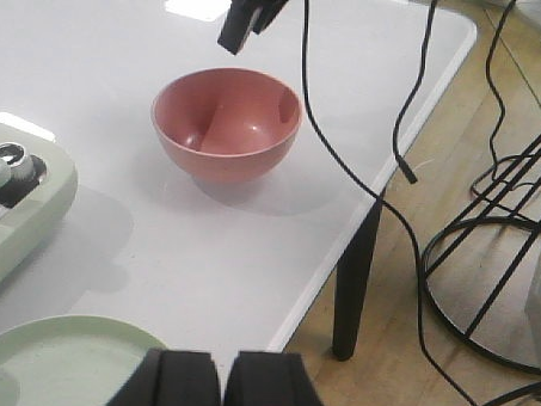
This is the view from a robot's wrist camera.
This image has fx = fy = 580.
Does the pink bowl have a width larger than 10 inches?
a: Yes b: No
b
How far back from the lens is the pink bowl?
a: 22.4 inches b: 46.4 inches
a
